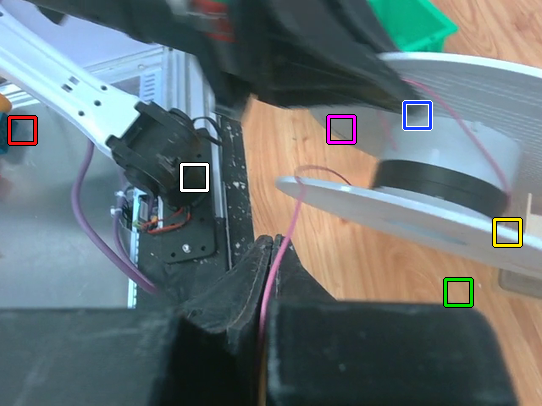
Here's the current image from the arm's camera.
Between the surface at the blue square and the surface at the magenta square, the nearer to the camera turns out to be the surface at the blue square.
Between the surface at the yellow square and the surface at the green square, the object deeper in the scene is the surface at the green square.
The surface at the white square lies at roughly 45 centimetres from the camera.
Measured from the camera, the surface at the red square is 64 centimetres away.
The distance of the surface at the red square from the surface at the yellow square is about 73 centimetres.
